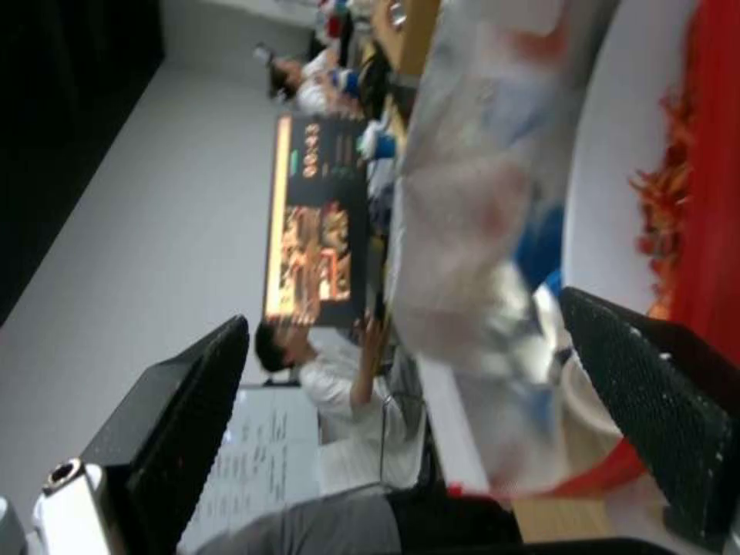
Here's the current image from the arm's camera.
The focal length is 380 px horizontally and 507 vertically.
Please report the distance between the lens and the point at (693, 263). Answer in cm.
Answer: 14.5
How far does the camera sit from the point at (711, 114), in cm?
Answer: 14.1
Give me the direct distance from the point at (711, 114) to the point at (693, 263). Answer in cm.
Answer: 4.2
